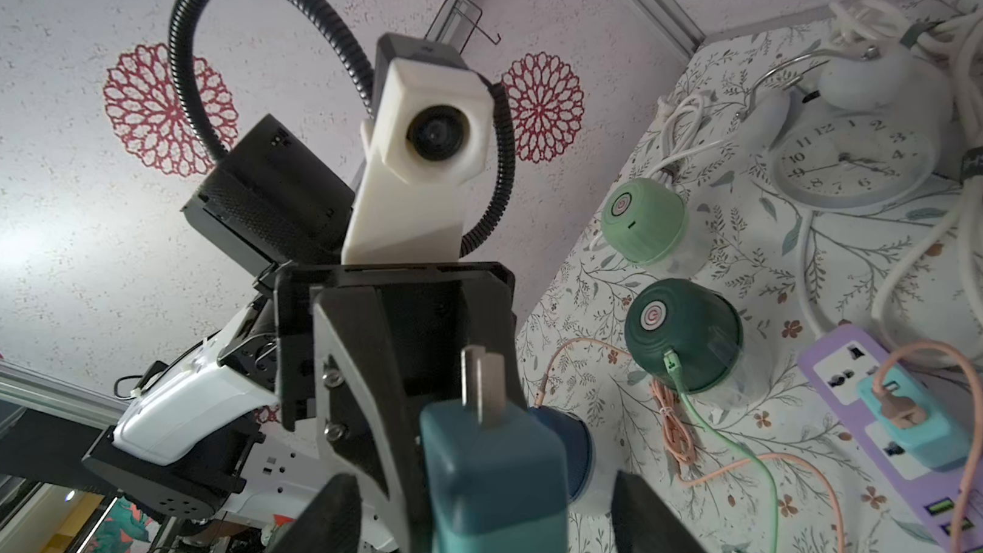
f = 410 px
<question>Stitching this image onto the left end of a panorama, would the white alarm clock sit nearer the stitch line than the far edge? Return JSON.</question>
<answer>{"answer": "yes"}</answer>
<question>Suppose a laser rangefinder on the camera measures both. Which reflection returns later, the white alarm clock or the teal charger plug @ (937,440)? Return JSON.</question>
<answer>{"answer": "the white alarm clock"}</answer>
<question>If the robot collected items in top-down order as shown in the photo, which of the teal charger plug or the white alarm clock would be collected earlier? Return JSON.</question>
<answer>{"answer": "the white alarm clock"}</answer>
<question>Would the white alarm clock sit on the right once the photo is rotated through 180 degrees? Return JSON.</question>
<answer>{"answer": "no"}</answer>
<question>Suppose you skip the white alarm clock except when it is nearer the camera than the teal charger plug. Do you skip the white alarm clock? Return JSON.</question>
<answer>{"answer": "yes"}</answer>
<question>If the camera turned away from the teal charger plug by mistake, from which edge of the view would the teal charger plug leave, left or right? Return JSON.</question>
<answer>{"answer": "right"}</answer>
